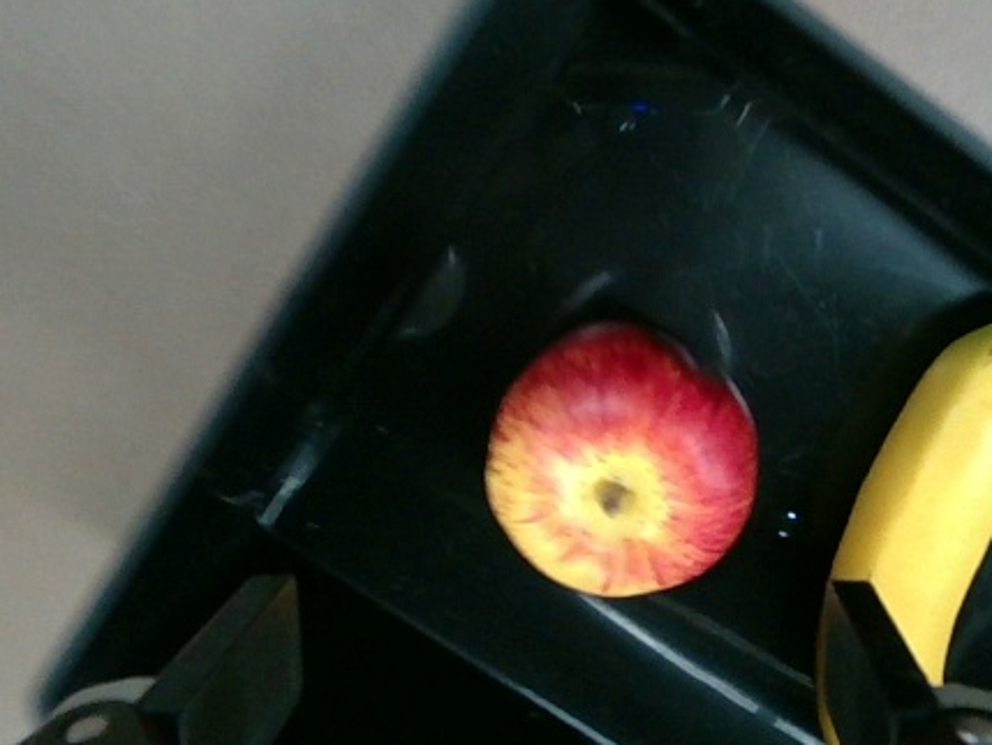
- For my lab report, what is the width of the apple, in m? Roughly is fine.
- About 0.07 meters
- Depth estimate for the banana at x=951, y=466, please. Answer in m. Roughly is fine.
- About 0.26 meters
